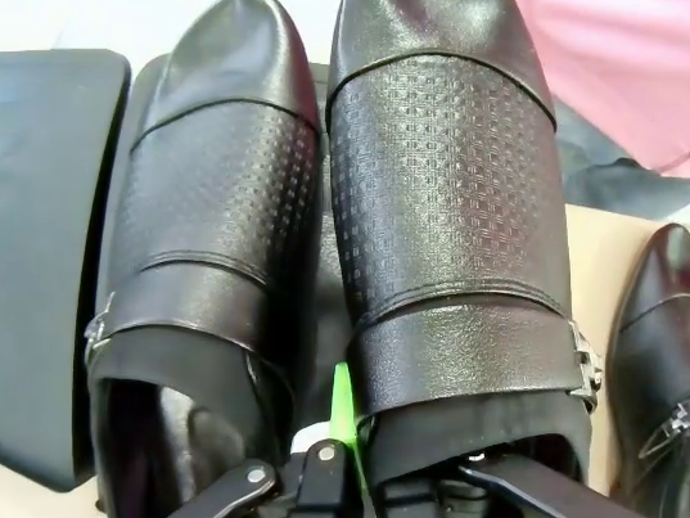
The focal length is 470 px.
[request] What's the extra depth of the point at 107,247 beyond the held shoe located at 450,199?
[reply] The gap is 4.1 inches.
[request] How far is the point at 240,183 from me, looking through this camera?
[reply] Somewhere near 6.2 inches.
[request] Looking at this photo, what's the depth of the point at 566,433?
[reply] About 3.5 inches.
